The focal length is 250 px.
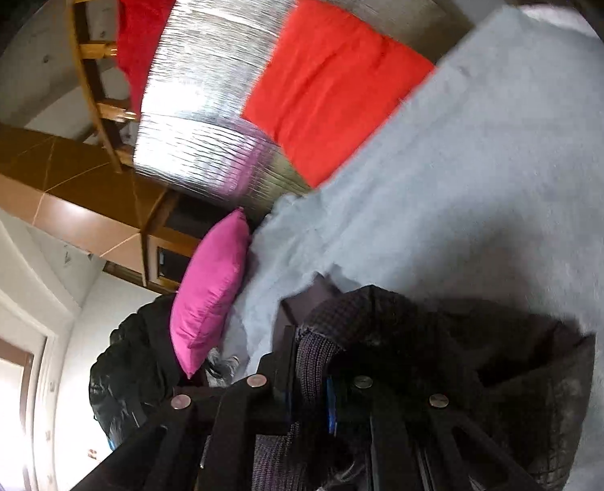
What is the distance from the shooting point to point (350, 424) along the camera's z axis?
6.1 centimetres

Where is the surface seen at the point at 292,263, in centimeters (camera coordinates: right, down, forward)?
(-1.7, 3.0, 42.3)

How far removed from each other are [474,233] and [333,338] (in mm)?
140

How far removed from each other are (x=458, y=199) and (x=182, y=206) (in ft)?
3.033

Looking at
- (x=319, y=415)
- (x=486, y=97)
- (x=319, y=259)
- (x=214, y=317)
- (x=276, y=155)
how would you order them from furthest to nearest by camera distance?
1. (x=276, y=155)
2. (x=214, y=317)
3. (x=319, y=259)
4. (x=486, y=97)
5. (x=319, y=415)

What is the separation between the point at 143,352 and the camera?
656mm

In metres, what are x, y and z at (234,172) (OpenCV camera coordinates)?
(-0.228, -0.252, 0.801)

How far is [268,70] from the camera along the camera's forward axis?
1.557 ft

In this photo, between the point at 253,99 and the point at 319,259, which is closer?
the point at 319,259

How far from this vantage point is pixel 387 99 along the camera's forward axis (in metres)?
0.336

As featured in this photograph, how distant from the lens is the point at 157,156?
72.7 centimetres

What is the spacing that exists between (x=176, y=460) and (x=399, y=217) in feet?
0.838

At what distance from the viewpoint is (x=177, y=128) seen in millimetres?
651

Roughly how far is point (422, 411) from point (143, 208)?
3.254 ft

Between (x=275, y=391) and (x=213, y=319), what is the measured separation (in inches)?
18.74

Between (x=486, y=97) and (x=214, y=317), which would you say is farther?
(x=214, y=317)

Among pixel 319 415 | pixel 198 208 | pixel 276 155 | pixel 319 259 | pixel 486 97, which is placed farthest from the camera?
pixel 198 208

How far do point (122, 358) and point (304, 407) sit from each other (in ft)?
2.917

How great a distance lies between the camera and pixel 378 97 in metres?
0.346

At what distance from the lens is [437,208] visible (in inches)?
7.66

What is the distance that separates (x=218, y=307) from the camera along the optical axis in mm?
474

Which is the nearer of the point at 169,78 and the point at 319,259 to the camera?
the point at 319,259

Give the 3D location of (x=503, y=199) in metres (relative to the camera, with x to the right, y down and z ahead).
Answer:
(0.143, -0.037, 0.133)
